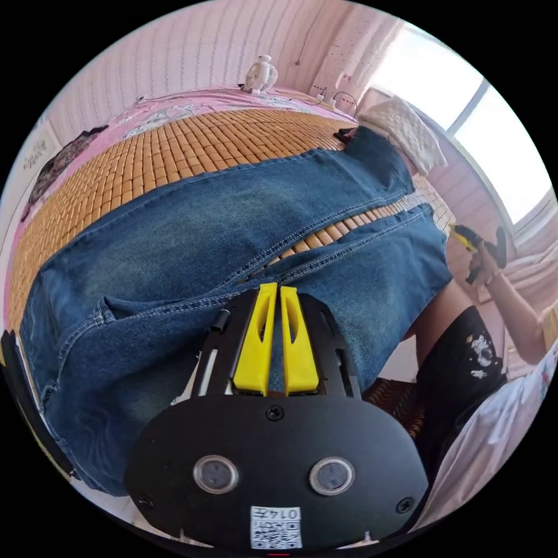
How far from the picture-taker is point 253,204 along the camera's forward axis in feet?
0.743

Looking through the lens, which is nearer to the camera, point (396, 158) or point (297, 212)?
point (297, 212)

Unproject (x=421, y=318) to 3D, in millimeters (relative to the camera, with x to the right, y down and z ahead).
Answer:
(344, 82, 308)

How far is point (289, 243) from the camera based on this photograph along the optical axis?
213 millimetres

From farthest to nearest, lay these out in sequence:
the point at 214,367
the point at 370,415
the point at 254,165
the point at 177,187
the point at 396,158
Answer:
the point at 396,158, the point at 254,165, the point at 177,187, the point at 214,367, the point at 370,415

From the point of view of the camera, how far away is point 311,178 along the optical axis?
0.284m

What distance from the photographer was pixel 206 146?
0.890ft

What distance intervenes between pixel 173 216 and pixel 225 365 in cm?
22.0

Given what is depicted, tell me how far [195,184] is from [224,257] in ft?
0.503

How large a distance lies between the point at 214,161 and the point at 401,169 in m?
0.519

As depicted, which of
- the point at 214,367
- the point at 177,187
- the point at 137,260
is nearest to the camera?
the point at 214,367

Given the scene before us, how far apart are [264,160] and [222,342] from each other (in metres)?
0.351

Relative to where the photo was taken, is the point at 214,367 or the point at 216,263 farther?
the point at 216,263

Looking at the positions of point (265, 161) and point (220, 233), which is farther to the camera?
point (265, 161)

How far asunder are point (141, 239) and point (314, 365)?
0.244 meters

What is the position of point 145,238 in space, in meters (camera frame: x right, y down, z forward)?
(-0.180, -0.061, 0.168)

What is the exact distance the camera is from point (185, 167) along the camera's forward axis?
0.235 meters

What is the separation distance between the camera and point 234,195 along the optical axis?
0.738ft

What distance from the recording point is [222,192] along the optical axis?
0.222 metres

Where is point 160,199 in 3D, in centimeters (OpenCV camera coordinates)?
(-18.8, -13.4, 19.4)

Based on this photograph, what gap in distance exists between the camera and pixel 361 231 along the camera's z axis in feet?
0.831

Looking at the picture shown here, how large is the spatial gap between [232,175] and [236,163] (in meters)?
0.054

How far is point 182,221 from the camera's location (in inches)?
7.42
